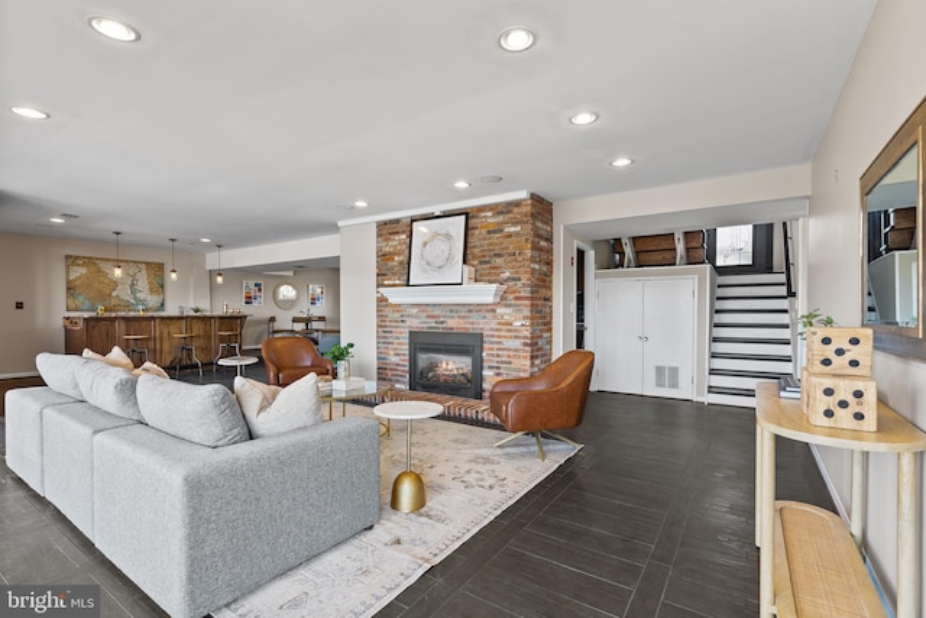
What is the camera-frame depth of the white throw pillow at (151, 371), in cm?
315.1
